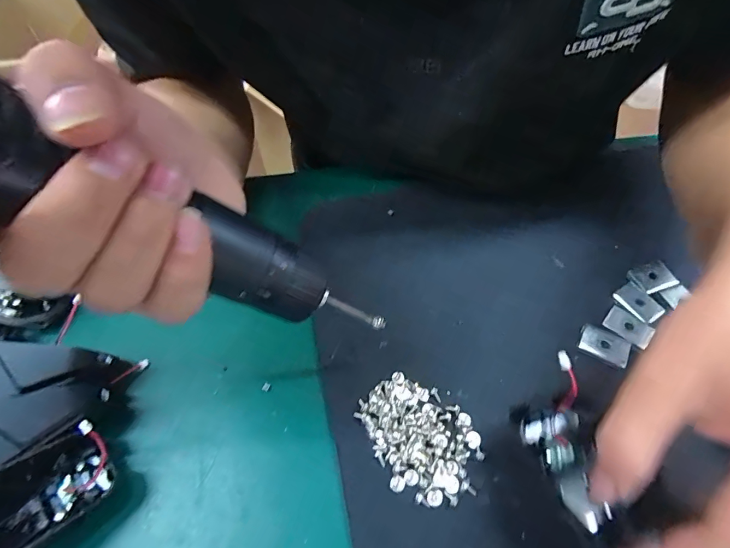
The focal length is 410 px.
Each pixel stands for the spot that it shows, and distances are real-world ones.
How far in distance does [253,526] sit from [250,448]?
3.9 cm

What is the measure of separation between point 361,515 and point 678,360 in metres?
0.165

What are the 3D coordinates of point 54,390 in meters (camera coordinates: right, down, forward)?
(-0.164, 0.062, 0.218)

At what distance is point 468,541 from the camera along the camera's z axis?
20.8cm

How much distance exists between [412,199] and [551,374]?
16.3 cm

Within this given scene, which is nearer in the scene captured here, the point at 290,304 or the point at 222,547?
the point at 290,304

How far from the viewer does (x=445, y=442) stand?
0.228 metres

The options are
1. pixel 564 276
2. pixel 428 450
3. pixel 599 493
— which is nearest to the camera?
pixel 599 493

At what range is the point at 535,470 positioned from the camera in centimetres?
22.4

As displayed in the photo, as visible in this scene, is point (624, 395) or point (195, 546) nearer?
point (624, 395)

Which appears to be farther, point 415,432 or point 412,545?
point 415,432

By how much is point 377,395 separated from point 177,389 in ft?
0.418

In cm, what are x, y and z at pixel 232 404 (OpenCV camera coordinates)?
(-8.1, 8.0, 25.3)

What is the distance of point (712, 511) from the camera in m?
0.142

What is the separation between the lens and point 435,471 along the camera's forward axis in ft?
0.729

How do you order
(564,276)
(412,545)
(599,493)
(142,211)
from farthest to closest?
(564,276) → (412,545) → (599,493) → (142,211)

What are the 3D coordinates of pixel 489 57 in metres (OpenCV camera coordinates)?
(0.068, -0.118, 0.224)

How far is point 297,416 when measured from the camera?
0.247 meters

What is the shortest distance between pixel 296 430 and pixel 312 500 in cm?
3.9

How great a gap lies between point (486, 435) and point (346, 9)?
0.801 feet

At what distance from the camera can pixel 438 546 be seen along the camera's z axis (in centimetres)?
20.6

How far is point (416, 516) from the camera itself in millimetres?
213

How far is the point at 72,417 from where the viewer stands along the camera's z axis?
0.722 ft
